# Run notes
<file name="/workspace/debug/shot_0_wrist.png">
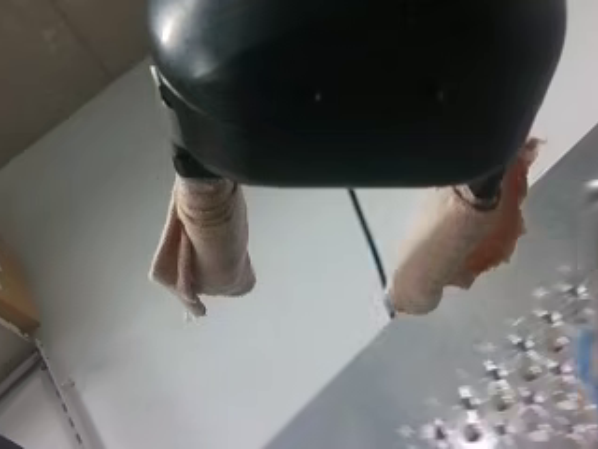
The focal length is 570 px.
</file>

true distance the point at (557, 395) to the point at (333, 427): 11 cm
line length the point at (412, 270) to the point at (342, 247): 116 cm
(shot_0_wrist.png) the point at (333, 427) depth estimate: 28 cm
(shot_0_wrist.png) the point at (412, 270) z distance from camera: 14 cm
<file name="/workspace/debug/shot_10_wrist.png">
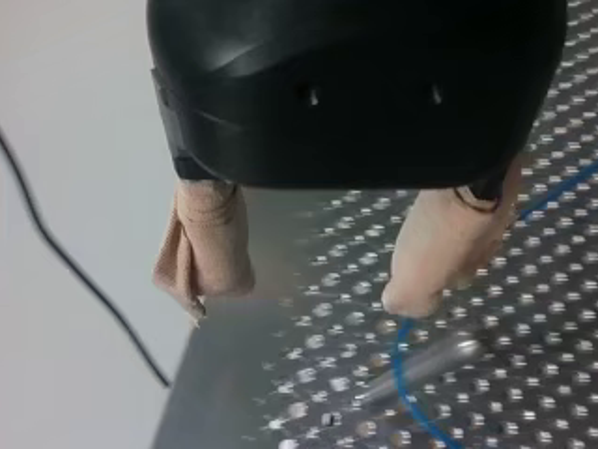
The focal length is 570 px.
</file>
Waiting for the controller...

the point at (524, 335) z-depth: 35 cm
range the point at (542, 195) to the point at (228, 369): 24 cm
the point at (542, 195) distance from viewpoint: 39 cm
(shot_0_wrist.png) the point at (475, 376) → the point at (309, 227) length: 111 cm
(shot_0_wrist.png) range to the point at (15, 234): 172 cm
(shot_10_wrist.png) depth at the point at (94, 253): 35 cm
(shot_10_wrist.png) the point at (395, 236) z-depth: 37 cm
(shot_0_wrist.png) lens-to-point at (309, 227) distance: 139 cm
